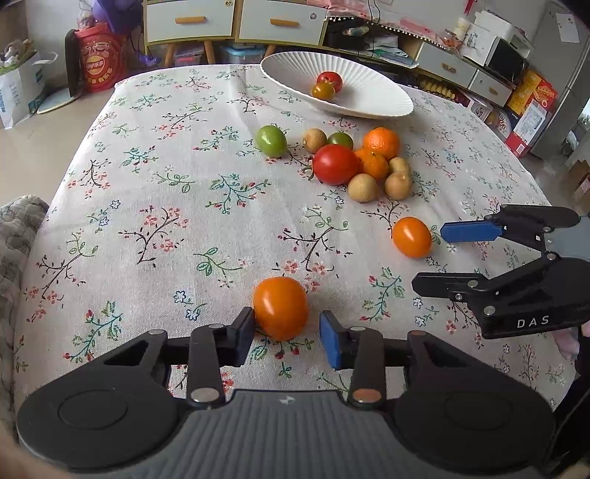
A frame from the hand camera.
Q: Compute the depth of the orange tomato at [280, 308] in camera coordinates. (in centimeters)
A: About 14.1 centimetres from the camera.
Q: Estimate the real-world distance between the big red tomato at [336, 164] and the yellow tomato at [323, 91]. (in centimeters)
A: I get 15.4 centimetres.
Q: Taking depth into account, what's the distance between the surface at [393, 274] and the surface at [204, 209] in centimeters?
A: About 15.2 centimetres.
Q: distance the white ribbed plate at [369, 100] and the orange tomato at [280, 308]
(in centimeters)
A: Roughly 33.4 centimetres.
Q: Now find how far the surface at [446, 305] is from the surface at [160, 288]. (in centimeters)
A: That's roughly 21.0 centimetres.
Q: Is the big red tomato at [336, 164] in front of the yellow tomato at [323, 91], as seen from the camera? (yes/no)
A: Yes
